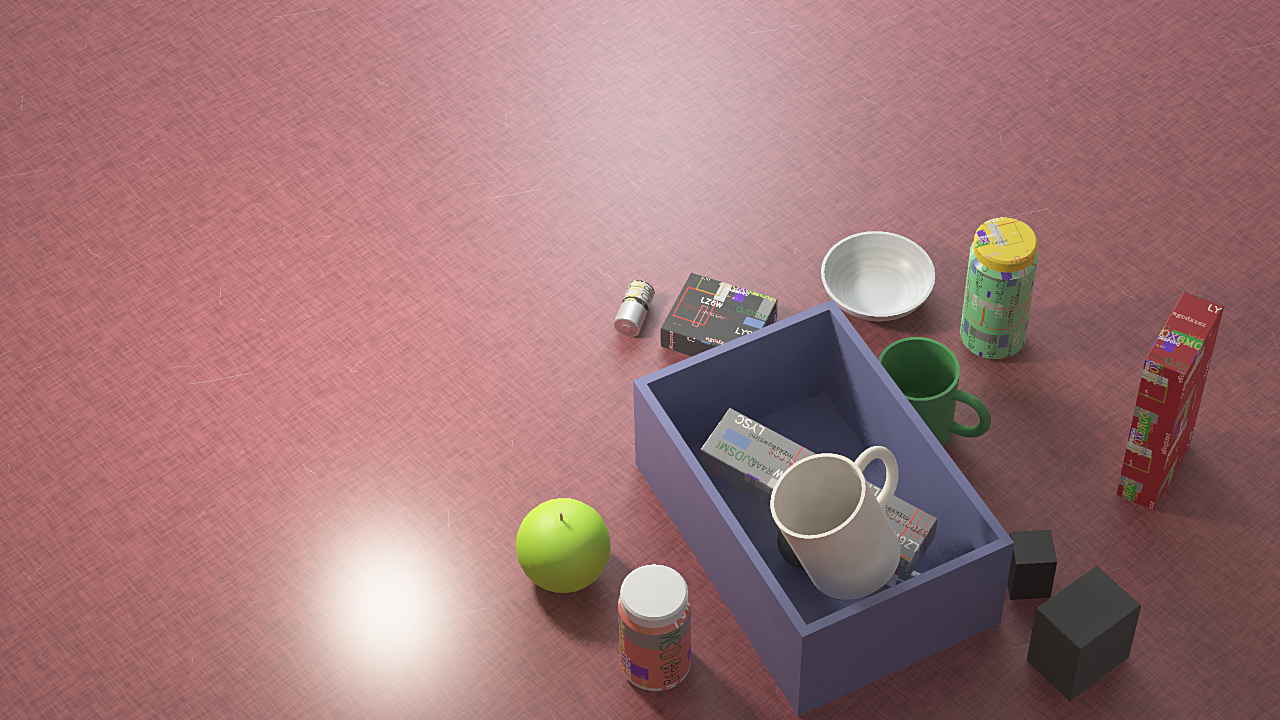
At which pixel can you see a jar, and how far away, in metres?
(999, 288), 2.295 metres

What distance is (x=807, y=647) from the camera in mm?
2059

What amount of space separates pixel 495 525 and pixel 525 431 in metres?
0.108

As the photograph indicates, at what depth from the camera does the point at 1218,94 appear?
2596mm

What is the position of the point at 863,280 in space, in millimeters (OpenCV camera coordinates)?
(214, -76, 2438)

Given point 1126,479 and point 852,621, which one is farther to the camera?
point 1126,479

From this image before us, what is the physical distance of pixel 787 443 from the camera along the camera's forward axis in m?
2.195

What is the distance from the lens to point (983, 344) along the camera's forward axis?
2359mm

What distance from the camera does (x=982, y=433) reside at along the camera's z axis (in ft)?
7.486

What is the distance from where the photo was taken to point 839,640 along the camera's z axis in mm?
2076

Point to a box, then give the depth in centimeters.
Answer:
(1169,399), 214.9 centimeters

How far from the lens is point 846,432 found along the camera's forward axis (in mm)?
2323

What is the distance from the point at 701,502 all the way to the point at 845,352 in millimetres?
210

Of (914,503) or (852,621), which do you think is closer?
(852,621)

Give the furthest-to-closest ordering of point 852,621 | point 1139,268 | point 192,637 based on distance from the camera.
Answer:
point 1139,268
point 192,637
point 852,621

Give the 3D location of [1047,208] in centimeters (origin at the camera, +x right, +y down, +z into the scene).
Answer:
(40.0, -14.9, 249.9)

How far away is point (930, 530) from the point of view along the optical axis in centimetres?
215.0

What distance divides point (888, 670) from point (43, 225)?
958 mm

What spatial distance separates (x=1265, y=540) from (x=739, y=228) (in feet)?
1.940
